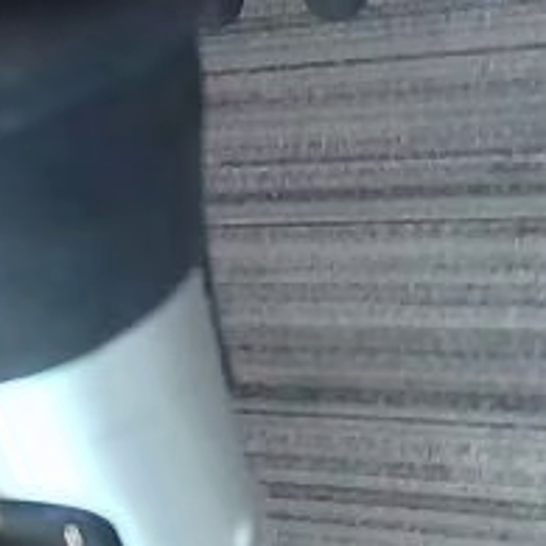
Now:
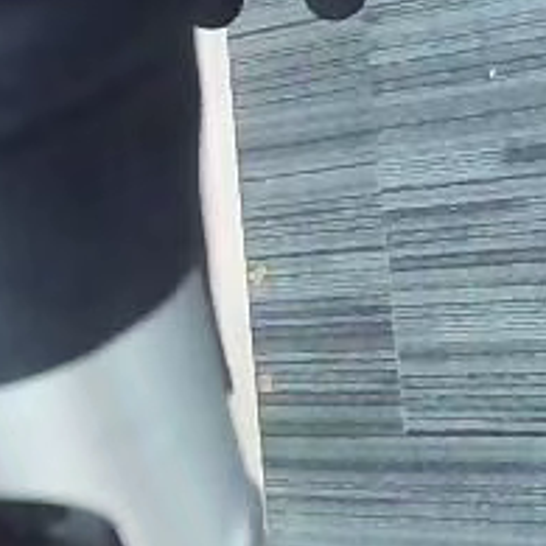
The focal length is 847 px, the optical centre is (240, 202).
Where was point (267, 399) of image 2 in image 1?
out of view
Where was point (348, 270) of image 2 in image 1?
hidden
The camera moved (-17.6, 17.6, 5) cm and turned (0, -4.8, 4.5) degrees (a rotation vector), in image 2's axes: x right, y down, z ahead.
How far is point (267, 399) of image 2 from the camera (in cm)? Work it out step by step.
In image 1: out of view, so can't triangulate
Estimated depth ≈ 66.5 cm
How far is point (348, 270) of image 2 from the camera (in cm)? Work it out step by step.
In image 1: hidden, so can't triangulate
Estimated depth ≈ 63.6 cm
